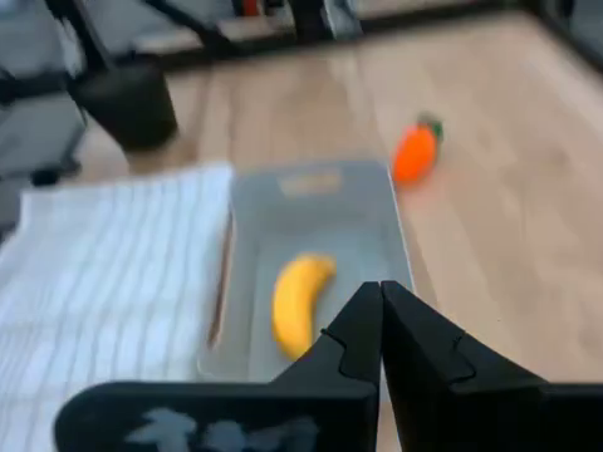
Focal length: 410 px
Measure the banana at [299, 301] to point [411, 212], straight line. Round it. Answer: 15 cm.
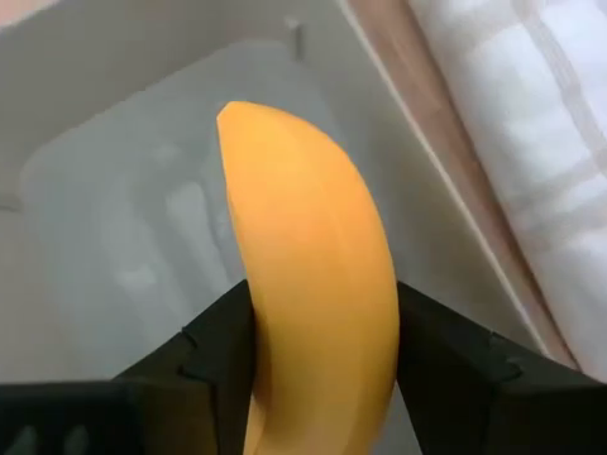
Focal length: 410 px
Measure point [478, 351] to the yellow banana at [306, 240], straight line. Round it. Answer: 4 cm.
